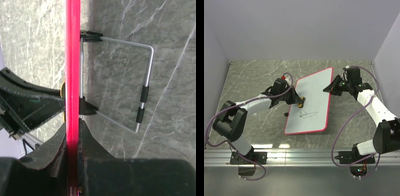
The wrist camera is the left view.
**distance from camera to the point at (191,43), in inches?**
9.6 inches

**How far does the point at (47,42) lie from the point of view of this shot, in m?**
0.473 metres

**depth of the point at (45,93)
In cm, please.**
28.0 centimetres

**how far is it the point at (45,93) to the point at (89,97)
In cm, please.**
14.7 centimetres

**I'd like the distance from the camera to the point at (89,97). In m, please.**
0.415 metres

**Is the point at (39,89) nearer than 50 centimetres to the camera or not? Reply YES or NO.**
YES

